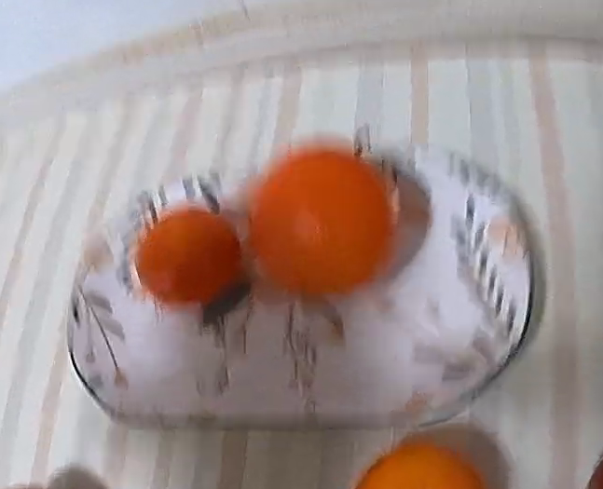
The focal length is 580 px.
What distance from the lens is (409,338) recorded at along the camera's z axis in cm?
29.9

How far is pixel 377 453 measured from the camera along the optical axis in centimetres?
28.2

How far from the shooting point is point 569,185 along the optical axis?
12.80 inches

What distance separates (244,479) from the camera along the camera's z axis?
0.296m

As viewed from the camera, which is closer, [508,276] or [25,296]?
[508,276]

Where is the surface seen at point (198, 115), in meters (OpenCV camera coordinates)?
(-0.079, -0.105, 0.444)

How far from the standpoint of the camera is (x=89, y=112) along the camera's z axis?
1.623 ft

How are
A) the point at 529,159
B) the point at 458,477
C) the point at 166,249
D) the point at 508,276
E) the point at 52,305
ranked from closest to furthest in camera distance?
1. the point at 458,477
2. the point at 508,276
3. the point at 166,249
4. the point at 529,159
5. the point at 52,305

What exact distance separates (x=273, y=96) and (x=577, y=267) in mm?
247

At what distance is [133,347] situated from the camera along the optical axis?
0.348m

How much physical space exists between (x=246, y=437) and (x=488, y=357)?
140 mm

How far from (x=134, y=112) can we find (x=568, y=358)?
14.99 inches

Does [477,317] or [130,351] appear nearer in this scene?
[477,317]

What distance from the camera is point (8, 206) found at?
0.475m

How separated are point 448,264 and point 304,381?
0.102 metres

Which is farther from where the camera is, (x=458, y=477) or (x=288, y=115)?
(x=288, y=115)

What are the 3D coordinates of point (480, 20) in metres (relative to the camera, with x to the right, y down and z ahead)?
(0.123, -0.165, 0.376)

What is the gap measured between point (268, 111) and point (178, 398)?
0.720 feet

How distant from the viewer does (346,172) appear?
0.283 m

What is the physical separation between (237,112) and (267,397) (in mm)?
228

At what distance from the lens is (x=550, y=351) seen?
282 mm

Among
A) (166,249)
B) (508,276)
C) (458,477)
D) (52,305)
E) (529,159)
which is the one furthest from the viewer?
(52,305)

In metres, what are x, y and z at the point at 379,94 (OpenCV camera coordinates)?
(0.054, -0.108, 0.399)
